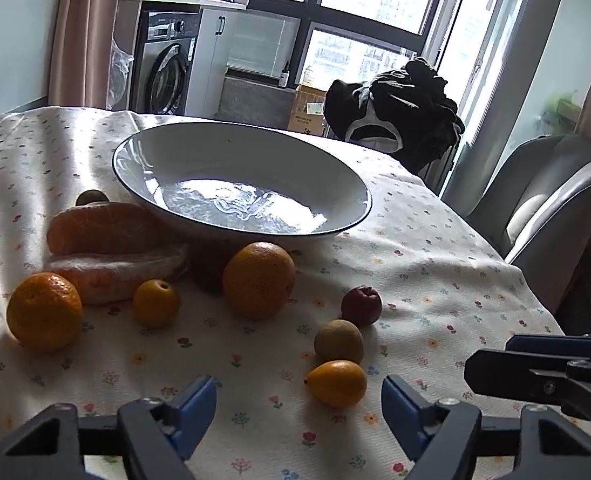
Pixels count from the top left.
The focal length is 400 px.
[request] the depth at the spot at pixel [448, 311]? Answer in inches. Number only.
[reply] 11.0
[request] How far do you reckon the spot at pixel [448, 311] is from the spot at pixel [355, 45]? Answer in inches. Number only.
[reply] 107.0
[request] Depth reading at the spot at pixel [215, 107]? Answer in inches. Number only.
[reply] 106.1
